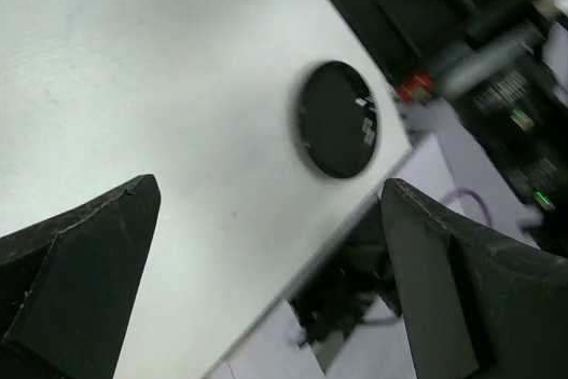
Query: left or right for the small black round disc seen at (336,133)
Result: right
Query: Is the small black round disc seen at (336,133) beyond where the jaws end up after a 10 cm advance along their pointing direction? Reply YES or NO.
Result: YES
